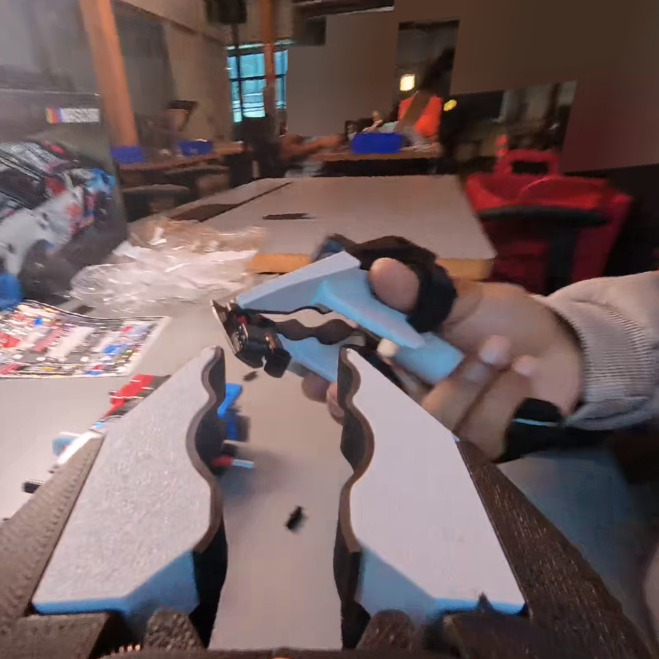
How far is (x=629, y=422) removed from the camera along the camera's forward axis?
0.264 metres

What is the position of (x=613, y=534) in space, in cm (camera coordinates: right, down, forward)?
(16.1, 12.1, 25.0)

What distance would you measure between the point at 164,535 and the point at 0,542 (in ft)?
0.088

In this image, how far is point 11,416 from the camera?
1.138 feet

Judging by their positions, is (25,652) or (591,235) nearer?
(25,652)

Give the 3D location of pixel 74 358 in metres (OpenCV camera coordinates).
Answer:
(-0.286, 0.037, 0.448)

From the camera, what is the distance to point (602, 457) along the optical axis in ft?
1.028

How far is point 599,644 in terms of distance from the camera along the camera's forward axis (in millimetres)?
56

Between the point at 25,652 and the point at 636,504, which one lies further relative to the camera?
the point at 636,504

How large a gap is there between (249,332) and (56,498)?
3.50 inches

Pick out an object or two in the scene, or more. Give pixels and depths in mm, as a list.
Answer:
- grey table (281,573): 215 mm
- loose black pin (293,518): 246 mm

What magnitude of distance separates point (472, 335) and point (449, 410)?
40 millimetres

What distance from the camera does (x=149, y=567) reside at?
2.33 inches

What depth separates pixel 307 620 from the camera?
0.630 ft

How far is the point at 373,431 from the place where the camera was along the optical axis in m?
0.095

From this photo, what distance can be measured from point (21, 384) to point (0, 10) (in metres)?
0.489

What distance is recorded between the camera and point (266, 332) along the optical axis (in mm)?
158
